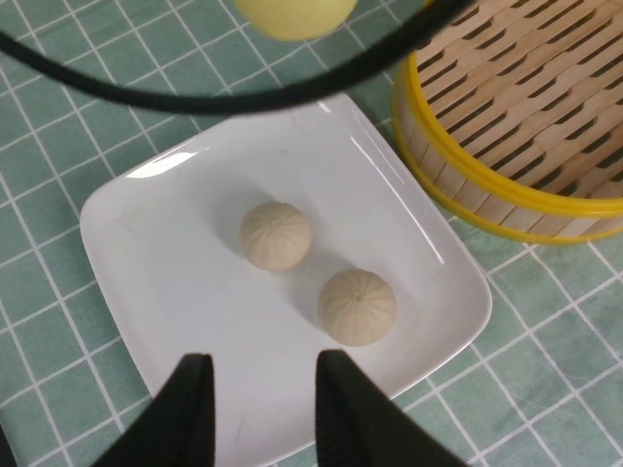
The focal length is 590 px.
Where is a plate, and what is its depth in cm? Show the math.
Location: (305, 156)
Edges: (132, 356), (423, 193)
Span in pixels = sqrt((423 - 132)**2 + (356 - 193)**2) = 334 px
Physical span ~ 24.5 cm
Distance from the camera = focal length * physical span / span in pixels = 590 * 24.5 / 334 = 43.3 cm
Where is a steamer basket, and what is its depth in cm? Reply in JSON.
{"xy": [519, 93], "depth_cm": 46.0}
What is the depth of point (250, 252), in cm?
42.5
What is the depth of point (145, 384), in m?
0.42
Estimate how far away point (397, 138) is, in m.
0.47
